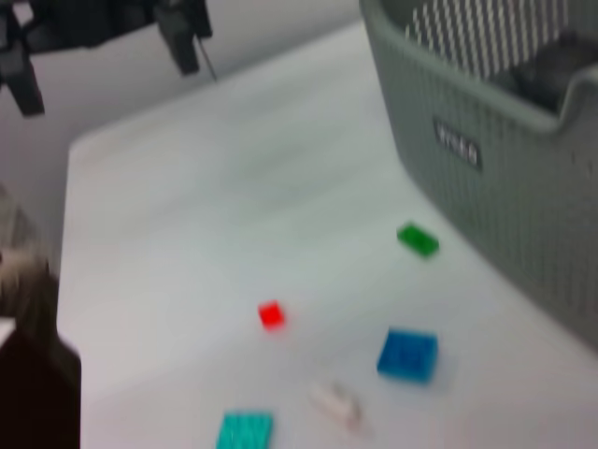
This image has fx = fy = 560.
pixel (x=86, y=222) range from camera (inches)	24
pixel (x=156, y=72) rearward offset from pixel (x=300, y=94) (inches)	6
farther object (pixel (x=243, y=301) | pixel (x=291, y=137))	pixel (x=291, y=137)
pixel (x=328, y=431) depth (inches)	13
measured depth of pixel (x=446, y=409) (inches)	13
